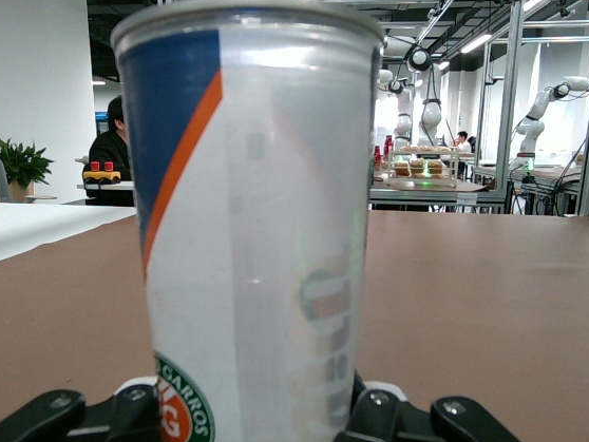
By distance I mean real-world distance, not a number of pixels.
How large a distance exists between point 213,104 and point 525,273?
2.081ft

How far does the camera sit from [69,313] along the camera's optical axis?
0.441m

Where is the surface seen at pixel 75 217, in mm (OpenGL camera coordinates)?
(-558, 8, -1035)

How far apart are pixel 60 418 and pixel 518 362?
0.362 meters

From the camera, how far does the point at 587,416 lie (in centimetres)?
28.1

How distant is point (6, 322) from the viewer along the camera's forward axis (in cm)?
41.9

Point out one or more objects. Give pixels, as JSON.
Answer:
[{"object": "clear can", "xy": [250, 236]}]

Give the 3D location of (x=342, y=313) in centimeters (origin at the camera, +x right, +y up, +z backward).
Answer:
(1.2, -2.3, -10.1)

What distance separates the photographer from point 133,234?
82.6cm

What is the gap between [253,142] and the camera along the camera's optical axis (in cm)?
8.5

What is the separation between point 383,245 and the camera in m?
0.769

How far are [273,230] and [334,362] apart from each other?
0.039 metres

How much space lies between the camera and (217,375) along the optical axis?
0.315ft

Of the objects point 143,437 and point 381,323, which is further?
point 381,323

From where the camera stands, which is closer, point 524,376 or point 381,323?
point 524,376

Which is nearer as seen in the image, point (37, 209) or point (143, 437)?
point (143, 437)

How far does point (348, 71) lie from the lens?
0.293 ft

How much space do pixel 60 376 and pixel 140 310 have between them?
132 mm
